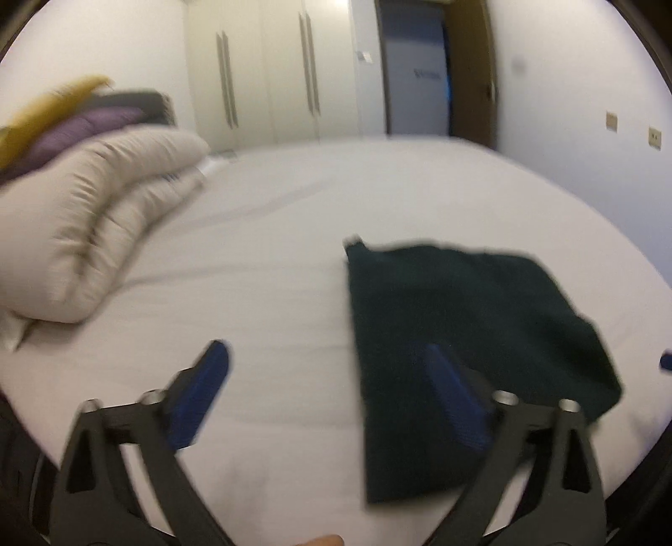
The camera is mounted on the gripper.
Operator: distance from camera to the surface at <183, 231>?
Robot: I'd estimate 0.470 metres.
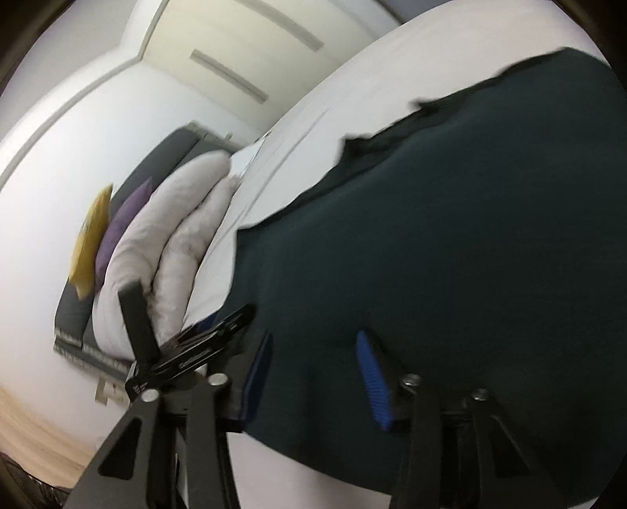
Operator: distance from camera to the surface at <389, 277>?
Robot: I'd estimate 0.129 metres.
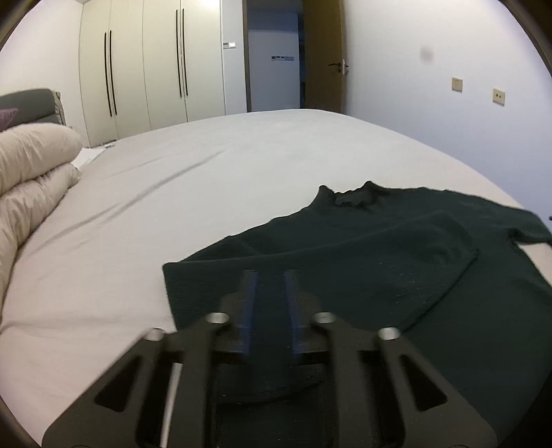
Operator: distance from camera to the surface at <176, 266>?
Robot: I'd estimate 0.230 metres.
